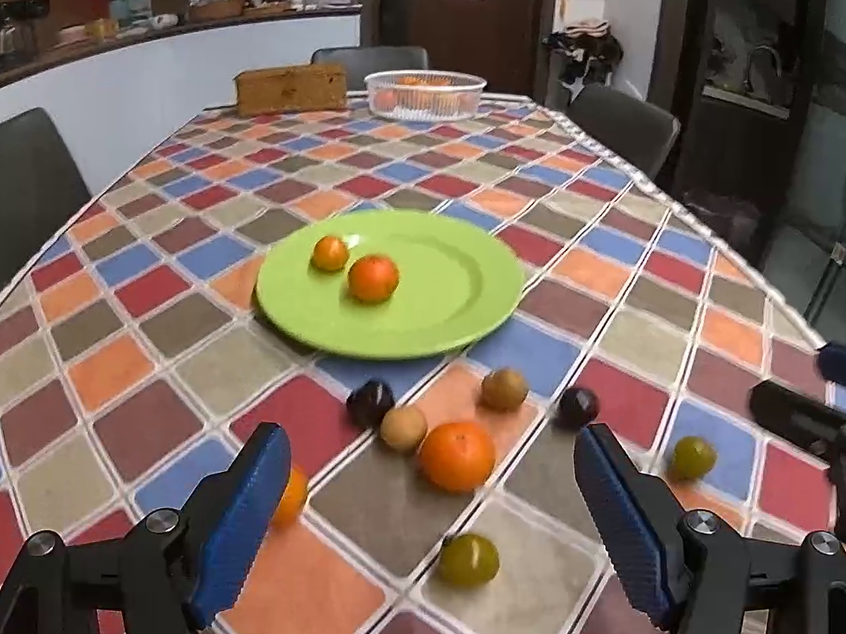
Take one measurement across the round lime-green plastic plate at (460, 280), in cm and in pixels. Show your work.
Physical size ~ 21.4 cm
Edges: (256, 284), (522, 284)
Size in pixels = 522 - 256 = 266 px
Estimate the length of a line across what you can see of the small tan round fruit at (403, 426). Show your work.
Physical size ~ 2.7 cm
Edges: (393, 449), (414, 406)
Size in pixels = sqrt((414 - 393)**2 + (449 - 406)**2) = 48 px
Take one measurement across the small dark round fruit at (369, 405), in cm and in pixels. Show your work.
Physical size ~ 2.9 cm
Edges: (352, 419), (390, 389)
Size in pixels = sqrt((390 - 352)**2 + (419 - 389)**2) = 48 px
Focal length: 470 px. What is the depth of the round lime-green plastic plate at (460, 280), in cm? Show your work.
Depth = focal length * physical size / size in pixels = 470 * 21.4 / 266 = 37.8 cm
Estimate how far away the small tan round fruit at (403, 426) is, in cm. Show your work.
Depth = focal length * physical size / size in pixels = 470 * 2.7 / 48 = 26.4 cm
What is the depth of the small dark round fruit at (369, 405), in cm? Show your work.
Depth = focal length * physical size / size in pixels = 470 * 2.9 / 48 = 28.4 cm
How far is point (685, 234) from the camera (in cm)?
52.5
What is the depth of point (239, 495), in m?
0.085
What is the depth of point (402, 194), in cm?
55.8
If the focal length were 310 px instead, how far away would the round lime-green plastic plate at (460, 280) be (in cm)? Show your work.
Depth = focal length * physical size / size in pixels = 310 * 21.4 / 266 = 24.9 cm
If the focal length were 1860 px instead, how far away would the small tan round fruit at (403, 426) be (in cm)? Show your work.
Depth = focal length * physical size / size in pixels = 1860 * 2.7 / 48 = 104.6 cm
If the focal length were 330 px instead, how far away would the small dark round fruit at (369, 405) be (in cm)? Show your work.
Depth = focal length * physical size / size in pixels = 330 * 2.9 / 48 = 19.9 cm
